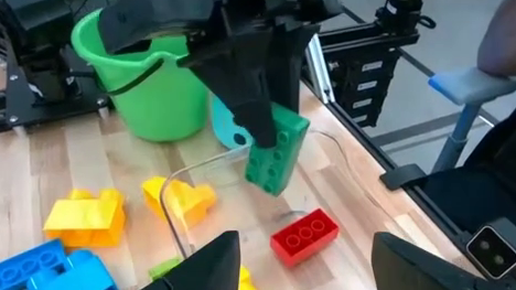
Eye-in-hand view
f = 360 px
The off-center distance of the green plastic brick at (271, 161) from the gripper centerline is 1.5 centimetres left.
The gap between the jaw tips and the small red plastic brick at (303, 238) is about 24.9 centimetres.
Moving straight along its axis, the tool tip reaches the level of the green plastic brick at (271, 161) after 15.1 centimetres.
